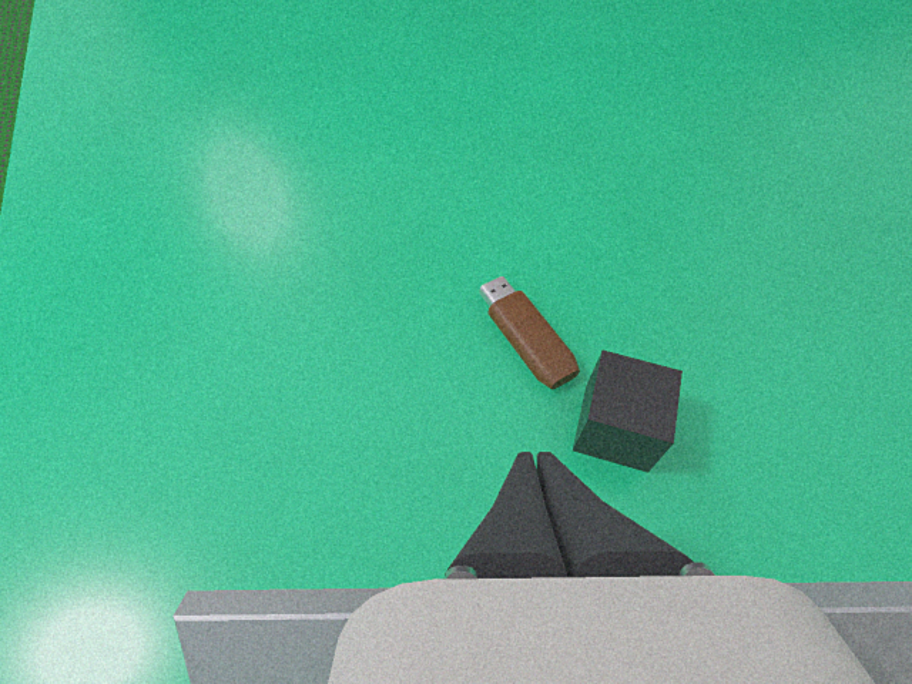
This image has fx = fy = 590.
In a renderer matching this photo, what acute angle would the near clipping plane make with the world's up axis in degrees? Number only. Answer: 58
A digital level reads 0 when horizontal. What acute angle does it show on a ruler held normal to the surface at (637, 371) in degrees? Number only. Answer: 90
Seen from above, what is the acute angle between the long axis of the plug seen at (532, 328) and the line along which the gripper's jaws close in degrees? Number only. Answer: 60
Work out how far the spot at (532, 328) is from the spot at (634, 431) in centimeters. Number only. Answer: 6.0
